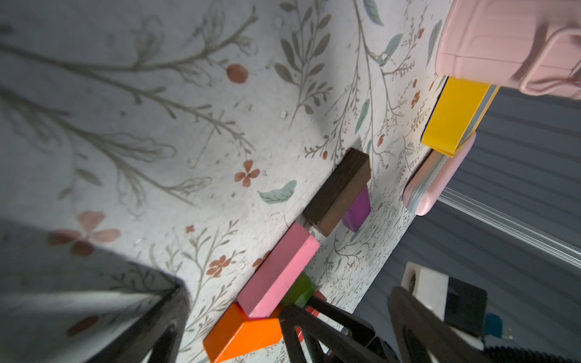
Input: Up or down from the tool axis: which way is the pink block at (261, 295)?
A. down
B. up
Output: A
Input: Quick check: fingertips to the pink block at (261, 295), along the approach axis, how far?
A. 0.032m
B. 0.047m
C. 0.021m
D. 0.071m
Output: C
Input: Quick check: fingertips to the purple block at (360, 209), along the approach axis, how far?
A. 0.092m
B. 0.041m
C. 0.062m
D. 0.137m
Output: A
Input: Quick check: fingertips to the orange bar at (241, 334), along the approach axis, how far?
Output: 0.010m
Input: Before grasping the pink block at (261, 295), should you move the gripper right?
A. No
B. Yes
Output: A
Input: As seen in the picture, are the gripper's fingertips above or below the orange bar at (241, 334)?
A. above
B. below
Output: A
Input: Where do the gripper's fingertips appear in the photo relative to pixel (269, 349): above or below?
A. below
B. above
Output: B
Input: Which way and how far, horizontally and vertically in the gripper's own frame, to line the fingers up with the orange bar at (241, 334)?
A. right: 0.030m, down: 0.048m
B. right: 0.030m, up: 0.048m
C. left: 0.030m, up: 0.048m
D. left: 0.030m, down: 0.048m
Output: D
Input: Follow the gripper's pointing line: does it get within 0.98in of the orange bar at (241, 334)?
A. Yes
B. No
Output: B
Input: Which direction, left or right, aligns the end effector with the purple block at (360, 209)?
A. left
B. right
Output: B
